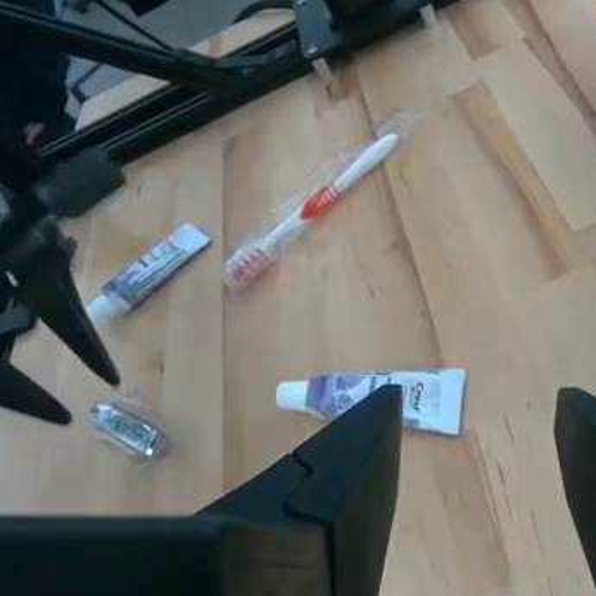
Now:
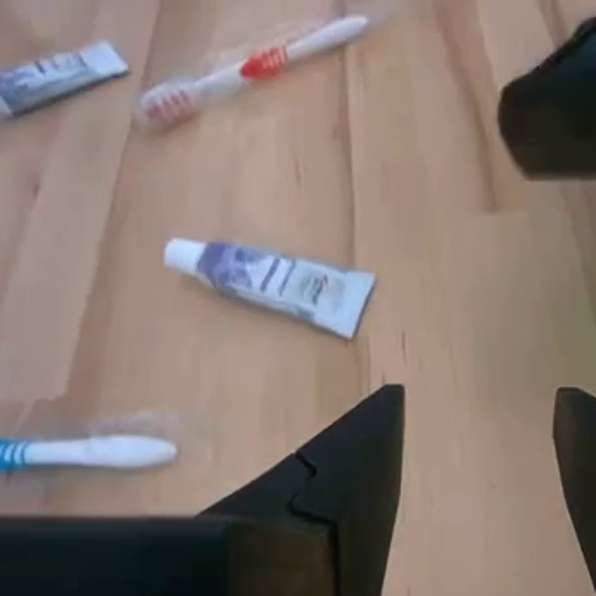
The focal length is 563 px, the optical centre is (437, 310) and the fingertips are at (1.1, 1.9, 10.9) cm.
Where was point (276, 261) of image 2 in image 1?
[373, 380]
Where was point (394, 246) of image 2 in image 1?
[475, 336]
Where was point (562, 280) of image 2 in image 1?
out of view
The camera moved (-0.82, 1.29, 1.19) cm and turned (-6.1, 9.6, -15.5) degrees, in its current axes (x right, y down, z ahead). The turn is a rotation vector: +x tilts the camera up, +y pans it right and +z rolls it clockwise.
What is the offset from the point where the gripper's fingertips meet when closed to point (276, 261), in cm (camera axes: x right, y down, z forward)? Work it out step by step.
Match in image 1: (373, 380)
Lens distortion: small
Without the rotation = (373, 380) rotated by (6.1, -9.6, 15.5) degrees = (267, 289)
Disparity in y = 289 - 261 = 28 px
Pixels from centre = 289 - 310 = -21 px
Depth = (focal length * move down - pixels from centre * move ahead) / disparity = (563 * 1.29 - (-21) * 1.19) / 28 = (726.27 - (-24.99)) / 28 = 751.26 / 28 = 26.8 cm
Right of the camera = (x - centre x) * depth / focal length = (276 - 437) * 26.8 / 563 = -7.7 cm
Down from the camera = (y - centre y) * depth / focal length = (261 - 310) * 26.8 / 563 = -2.3 cm
From the fingertips = (right, down, depth) - fingertips = (-7.7, -2.3, 26.8) - (1.1, 1.9, 10.9) = (-8.8, -4.2, 15.9) cm
Between the fingers? no
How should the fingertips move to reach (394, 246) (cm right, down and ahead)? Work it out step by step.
Match in image 1: (475, 336)
Lens distortion: small
Without the rotation = (475, 336) rotated by (6.1, -9.6, 15.5) degrees = (381, 273)
Disparity in y = 273 - 246 = 27 px
Pixels from centre = 273 - 310 = -37 px
Depth = (focal length * move down - pixels from centre * move ahead) / disparity = (563 * 1.29 - (-37) * 1.19) / 27 = (726.27 - (-44.03)) / 27 = 770.3 / 27 = 28.5 cm
Right of the camera = (x - centre x) * depth / focal length = (394 - 437) * 28.5 / 563 = -2.2 cm
Down from the camera = (y - centre y) * depth / focal length = (246 - 310) * 28.5 / 563 = -3.2 cm
From the fingertips = (right, down, depth) - fingertips = (-2.2, -3.2, 28.5) - (1.1, 1.9, 10.9) = (-3.3, -5.1, 17.6) cm
Between the fingers? no
